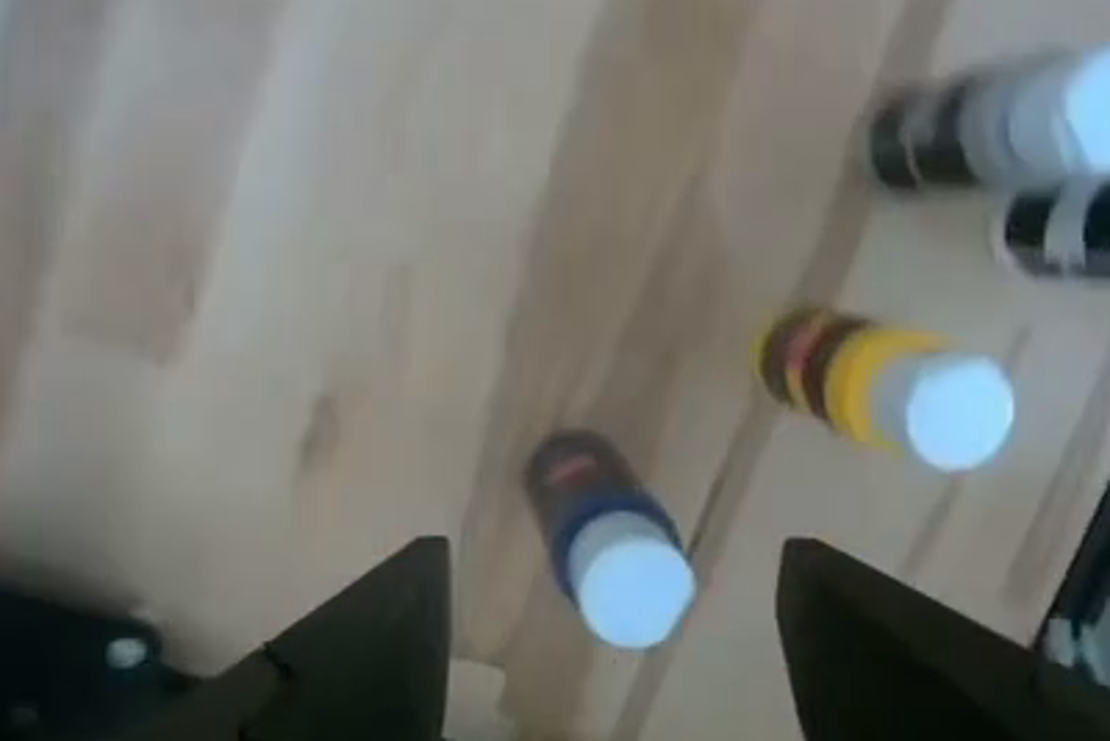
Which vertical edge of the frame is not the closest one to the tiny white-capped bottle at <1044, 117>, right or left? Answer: left
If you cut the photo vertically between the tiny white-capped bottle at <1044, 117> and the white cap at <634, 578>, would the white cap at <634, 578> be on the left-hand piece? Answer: yes
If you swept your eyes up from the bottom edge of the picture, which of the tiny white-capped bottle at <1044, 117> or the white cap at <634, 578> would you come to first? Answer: the white cap
